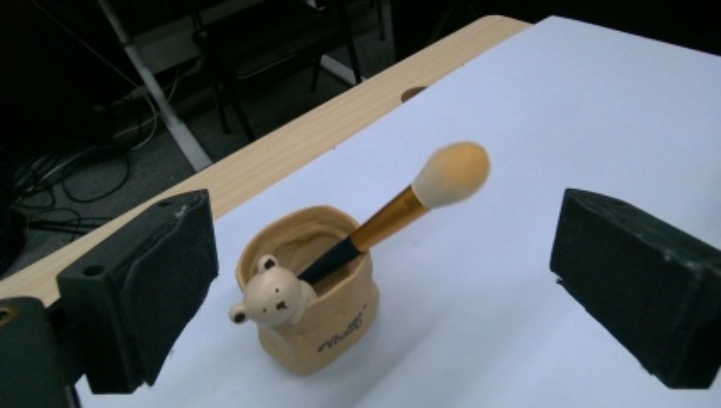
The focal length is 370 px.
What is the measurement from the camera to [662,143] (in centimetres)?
33.8

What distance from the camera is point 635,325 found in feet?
0.232

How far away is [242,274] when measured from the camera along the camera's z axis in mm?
211

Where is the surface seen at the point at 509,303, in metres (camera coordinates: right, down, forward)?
(0.103, 0.069, 0.256)

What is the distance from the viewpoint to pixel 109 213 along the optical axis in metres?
1.282

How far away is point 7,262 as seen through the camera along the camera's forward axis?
1.175 m

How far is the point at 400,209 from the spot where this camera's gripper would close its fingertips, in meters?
0.071

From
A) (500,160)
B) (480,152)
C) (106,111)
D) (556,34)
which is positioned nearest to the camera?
(480,152)

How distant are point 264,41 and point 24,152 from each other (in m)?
1.127

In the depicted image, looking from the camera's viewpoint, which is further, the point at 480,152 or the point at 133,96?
the point at 133,96

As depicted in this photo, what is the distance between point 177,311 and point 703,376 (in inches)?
3.88

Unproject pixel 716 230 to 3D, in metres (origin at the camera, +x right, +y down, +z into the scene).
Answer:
(0.266, 0.020, 0.274)

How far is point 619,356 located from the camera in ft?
0.741

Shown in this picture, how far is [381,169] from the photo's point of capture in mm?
358

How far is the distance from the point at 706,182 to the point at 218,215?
0.431 m

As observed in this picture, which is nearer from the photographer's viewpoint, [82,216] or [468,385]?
[468,385]

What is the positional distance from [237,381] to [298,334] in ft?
0.259

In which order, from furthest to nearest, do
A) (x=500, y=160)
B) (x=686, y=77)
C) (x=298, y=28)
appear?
(x=298, y=28)
(x=686, y=77)
(x=500, y=160)

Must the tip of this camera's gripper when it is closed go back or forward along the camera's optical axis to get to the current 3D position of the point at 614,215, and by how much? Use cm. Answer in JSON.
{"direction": "back", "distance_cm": 3.7}

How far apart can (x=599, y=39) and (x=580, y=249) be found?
511mm

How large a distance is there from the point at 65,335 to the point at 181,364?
23.1 cm

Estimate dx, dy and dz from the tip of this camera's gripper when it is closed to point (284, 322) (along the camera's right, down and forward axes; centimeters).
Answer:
(-4.7, 5.2, 7.1)

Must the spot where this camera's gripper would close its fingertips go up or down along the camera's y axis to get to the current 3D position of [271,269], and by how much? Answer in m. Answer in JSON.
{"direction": "down", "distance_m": 0.023}

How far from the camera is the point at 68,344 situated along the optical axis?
0.190ft

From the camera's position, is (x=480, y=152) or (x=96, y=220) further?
(x=96, y=220)

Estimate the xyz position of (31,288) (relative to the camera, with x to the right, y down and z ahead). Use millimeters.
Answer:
(-301, 77, 335)

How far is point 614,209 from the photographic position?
79 millimetres
